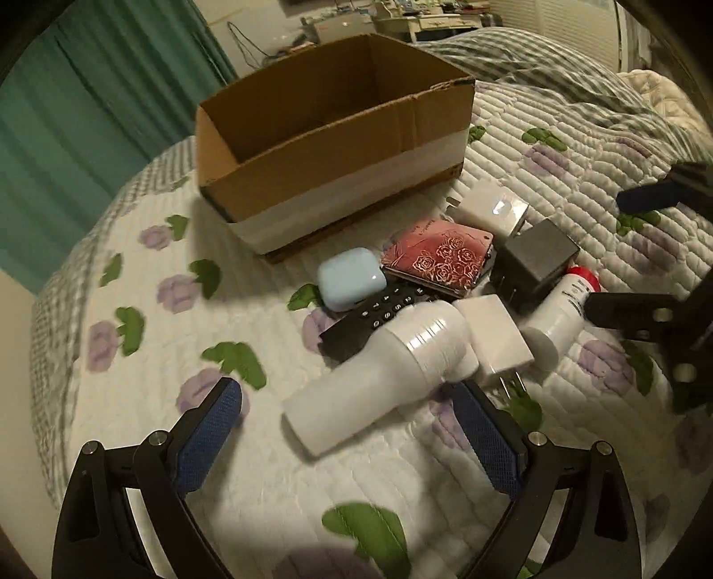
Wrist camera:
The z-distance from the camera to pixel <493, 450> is 71 mm.
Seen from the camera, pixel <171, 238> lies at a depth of 241 mm.
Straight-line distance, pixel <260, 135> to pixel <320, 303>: 234 mm.
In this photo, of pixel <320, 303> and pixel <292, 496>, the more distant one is pixel <320, 303>.
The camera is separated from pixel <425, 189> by 231 mm.
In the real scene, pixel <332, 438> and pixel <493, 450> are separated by 72 mm, point to point.
